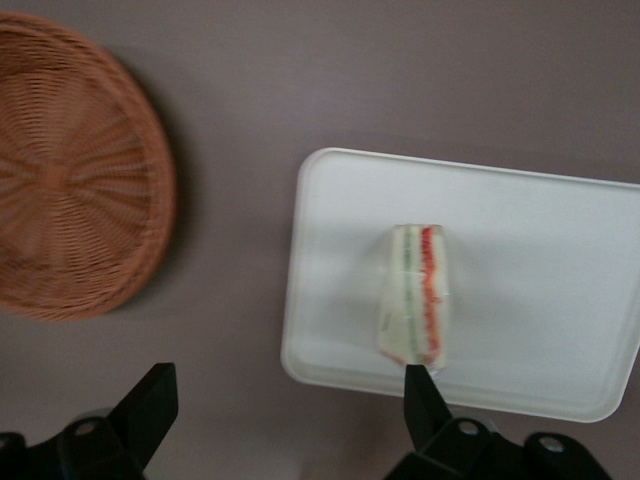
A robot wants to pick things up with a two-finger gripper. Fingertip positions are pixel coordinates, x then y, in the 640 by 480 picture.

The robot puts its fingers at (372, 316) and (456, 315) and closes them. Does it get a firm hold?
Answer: Yes

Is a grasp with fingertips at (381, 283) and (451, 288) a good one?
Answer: Yes

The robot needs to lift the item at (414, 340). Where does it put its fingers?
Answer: [[378, 295], [452, 299]]

